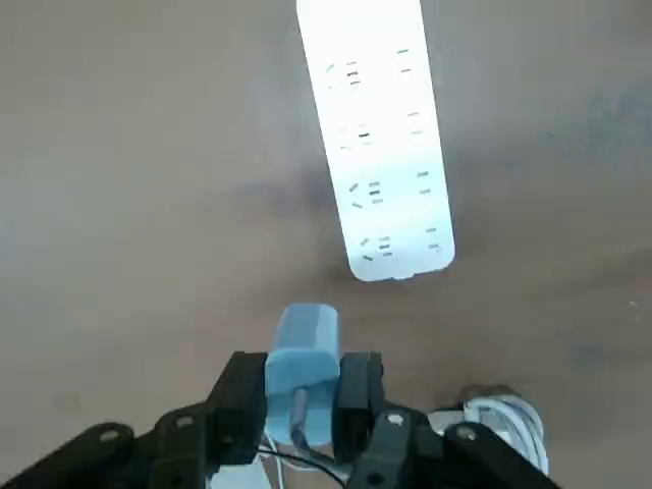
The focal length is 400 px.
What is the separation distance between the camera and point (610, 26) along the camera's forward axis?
0.268 metres

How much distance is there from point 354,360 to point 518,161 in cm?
23.2

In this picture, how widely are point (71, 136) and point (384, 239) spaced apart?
0.870 ft

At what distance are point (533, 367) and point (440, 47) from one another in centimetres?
27.4

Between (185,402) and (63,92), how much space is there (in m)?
0.291

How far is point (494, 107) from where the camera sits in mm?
287

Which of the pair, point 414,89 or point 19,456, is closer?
point 414,89

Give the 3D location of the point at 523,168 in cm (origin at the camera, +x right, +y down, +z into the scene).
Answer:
(14.7, -6.1, 29.8)

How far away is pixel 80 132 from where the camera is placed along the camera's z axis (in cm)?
31.6

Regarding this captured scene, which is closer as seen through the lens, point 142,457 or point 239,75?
point 142,457

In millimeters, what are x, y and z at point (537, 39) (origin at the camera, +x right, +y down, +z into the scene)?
(146, -147, 274)

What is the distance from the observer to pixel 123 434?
0.305 ft

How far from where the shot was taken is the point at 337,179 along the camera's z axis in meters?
0.289

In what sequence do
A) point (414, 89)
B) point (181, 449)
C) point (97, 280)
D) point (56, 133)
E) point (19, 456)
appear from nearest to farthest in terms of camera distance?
point (181, 449) → point (414, 89) → point (56, 133) → point (97, 280) → point (19, 456)

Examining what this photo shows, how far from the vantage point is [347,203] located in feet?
0.960

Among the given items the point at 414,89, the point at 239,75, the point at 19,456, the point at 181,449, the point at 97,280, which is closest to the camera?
the point at 181,449

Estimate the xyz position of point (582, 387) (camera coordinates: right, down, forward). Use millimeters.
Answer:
(223, 122, 344)

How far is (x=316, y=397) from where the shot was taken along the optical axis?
0.132 meters

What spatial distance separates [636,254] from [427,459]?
1.015 feet

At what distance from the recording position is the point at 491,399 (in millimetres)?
328

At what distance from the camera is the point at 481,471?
87 mm

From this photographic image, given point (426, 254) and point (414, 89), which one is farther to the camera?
point (426, 254)

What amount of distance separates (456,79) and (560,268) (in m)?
0.171
